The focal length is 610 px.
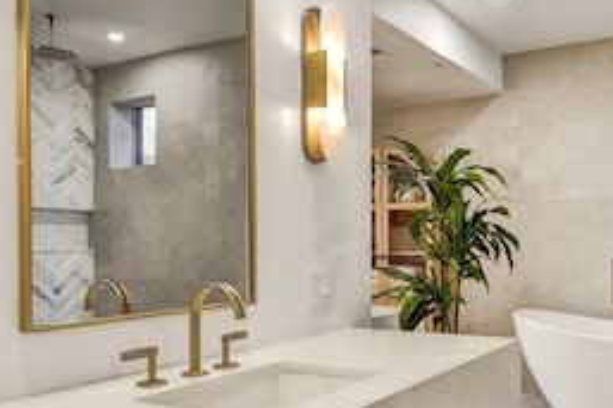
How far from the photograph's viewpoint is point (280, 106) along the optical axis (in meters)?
2.09

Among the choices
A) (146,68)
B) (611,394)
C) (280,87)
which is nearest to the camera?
(146,68)

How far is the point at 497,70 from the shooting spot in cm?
465

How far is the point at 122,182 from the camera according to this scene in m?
1.65

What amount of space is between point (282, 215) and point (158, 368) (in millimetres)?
632

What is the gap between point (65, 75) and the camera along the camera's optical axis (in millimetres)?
1565

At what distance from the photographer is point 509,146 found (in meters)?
4.65

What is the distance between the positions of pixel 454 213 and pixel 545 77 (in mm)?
2531

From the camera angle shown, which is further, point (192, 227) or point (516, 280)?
point (516, 280)

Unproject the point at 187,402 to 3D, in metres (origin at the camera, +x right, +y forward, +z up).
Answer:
(-0.26, 1.49, -0.46)

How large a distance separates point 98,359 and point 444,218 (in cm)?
149

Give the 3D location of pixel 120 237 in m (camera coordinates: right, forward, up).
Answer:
(-0.43, 1.64, -0.09)

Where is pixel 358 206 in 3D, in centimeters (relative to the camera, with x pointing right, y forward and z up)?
(23, 239, -1)

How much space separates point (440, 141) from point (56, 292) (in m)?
4.02

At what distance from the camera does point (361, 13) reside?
8.05 feet

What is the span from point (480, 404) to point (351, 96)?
4.26 ft

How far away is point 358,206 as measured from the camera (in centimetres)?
239

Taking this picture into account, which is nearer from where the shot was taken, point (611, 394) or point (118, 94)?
point (118, 94)

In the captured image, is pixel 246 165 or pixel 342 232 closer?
pixel 246 165

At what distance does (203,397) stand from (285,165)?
2.76 ft

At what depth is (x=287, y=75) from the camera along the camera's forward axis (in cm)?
212

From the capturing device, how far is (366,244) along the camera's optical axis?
242 centimetres

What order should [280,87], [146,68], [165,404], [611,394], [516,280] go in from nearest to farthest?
[165,404] < [146,68] < [280,87] < [611,394] < [516,280]
